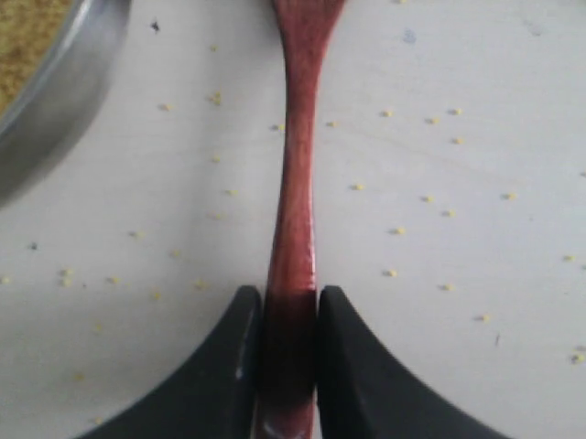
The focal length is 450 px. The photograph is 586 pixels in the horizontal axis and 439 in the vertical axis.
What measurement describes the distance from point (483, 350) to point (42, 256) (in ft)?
0.40

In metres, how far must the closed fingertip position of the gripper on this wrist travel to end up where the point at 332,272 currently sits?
0.02

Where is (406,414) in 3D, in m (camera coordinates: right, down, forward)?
(0.017, 0.031, 0.066)

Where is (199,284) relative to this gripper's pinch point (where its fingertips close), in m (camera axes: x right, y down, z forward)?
(-0.024, -0.009, 0.003)

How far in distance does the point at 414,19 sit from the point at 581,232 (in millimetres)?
79

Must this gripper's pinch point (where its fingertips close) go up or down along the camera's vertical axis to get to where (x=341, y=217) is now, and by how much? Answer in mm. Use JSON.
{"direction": "up", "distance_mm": 27}

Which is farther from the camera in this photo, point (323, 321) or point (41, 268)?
point (41, 268)

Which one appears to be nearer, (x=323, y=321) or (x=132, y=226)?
(x=323, y=321)

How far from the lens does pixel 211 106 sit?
0.13 metres

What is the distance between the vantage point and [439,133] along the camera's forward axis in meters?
0.13

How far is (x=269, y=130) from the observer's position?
0.13m

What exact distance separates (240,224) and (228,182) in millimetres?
12

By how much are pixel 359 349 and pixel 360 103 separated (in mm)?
72

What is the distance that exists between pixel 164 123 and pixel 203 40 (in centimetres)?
2.6

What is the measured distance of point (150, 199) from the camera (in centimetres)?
12.4

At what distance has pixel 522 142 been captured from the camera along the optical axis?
0.13m

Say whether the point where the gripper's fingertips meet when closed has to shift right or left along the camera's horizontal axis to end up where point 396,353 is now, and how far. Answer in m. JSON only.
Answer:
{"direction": "right", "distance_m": 0.030}

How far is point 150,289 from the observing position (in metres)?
0.12

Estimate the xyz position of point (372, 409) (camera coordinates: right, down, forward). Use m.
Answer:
(0.012, 0.031, 0.067)

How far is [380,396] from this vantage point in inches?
2.81

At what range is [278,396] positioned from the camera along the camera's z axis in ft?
0.33

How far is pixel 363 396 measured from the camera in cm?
7.1

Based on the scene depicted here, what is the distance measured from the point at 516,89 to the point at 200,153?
9.4 cm

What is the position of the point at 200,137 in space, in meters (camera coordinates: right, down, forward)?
(-0.025, -0.018, 0.126)

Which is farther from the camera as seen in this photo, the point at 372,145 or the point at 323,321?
the point at 372,145
